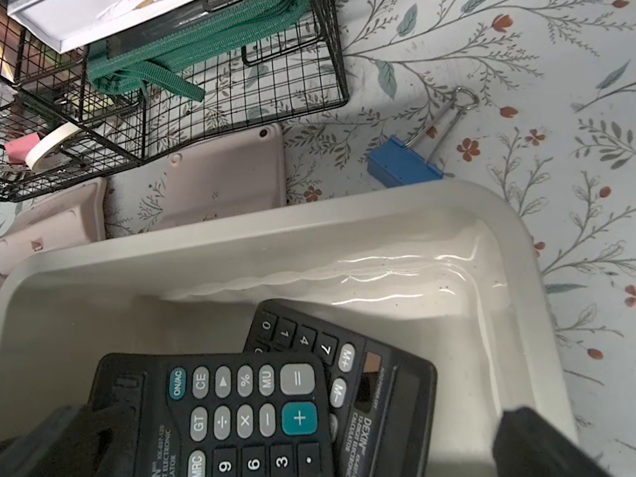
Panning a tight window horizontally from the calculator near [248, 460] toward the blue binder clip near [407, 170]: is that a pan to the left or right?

Right.

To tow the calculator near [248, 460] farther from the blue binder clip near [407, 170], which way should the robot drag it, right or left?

Left.

